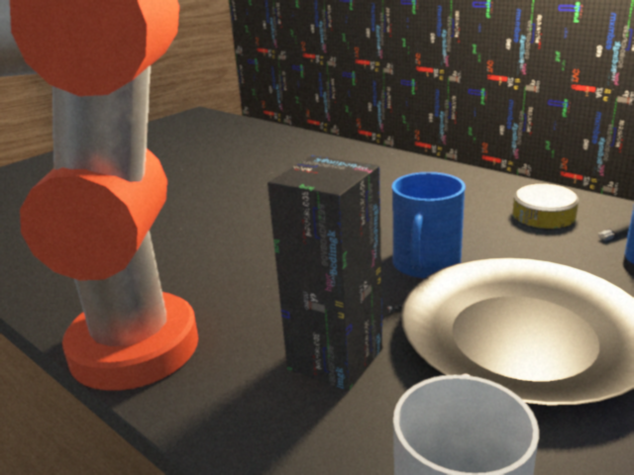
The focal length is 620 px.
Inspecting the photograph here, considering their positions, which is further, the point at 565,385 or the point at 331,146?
the point at 331,146

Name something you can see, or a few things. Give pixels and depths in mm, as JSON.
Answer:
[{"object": "can", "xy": [545, 207], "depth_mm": 832}, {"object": "mug", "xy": [464, 429], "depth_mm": 448}, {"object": "plug", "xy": [614, 232], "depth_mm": 804}, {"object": "plate", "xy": [526, 329], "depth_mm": 646}]

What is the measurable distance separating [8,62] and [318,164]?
11.09 inches

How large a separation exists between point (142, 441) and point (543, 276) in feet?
1.529

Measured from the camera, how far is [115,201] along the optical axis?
0.521 metres

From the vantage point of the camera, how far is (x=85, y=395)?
24.22 inches

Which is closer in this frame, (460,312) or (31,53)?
(31,53)

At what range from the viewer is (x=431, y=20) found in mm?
1179

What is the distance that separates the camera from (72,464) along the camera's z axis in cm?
153.1

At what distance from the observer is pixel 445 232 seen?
72.8 cm

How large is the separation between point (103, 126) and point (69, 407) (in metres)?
1.424

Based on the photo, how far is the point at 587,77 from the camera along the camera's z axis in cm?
102.5

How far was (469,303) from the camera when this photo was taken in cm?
69.3

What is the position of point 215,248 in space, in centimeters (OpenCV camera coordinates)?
(-14.0, 1.6, 85.8)

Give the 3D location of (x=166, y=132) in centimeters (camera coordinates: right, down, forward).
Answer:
(-33.0, -23.2, 136.3)

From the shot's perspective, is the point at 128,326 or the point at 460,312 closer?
the point at 128,326

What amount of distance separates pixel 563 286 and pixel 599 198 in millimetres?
294

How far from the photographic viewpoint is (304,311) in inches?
22.37
